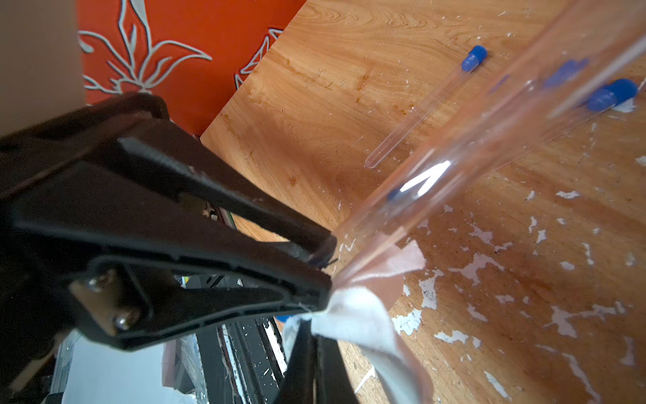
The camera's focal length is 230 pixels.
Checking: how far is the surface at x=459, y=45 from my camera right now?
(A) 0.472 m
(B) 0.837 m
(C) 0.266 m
C
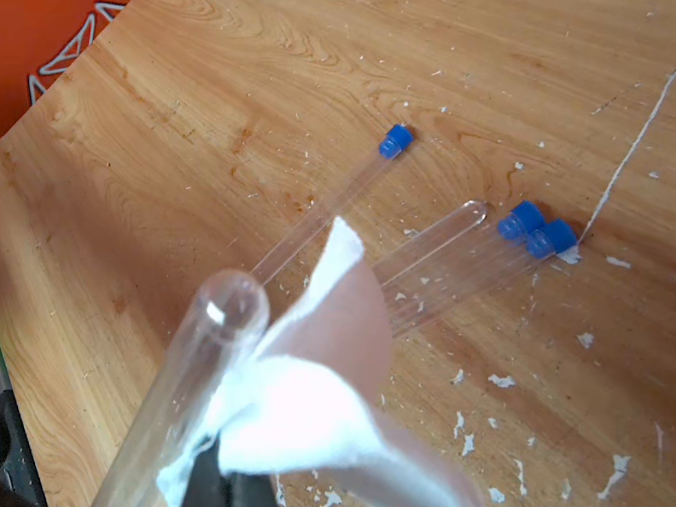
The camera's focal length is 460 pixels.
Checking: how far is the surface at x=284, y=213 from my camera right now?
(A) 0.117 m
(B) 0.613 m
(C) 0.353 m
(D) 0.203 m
C
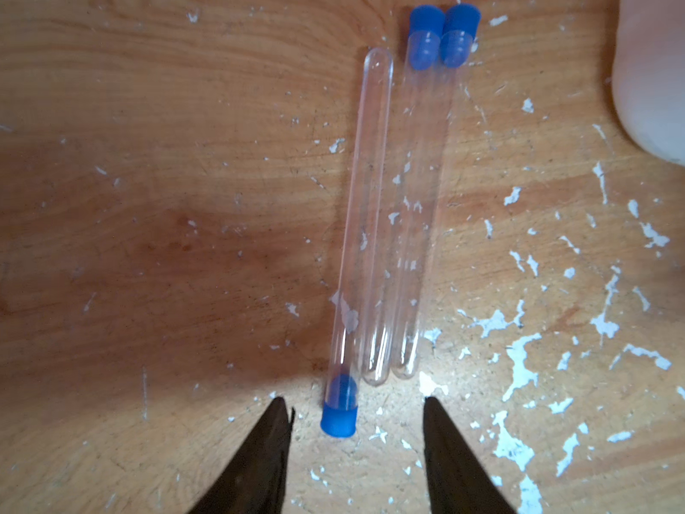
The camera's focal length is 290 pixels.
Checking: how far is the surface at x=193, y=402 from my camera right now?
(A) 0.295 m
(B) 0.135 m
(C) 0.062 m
B
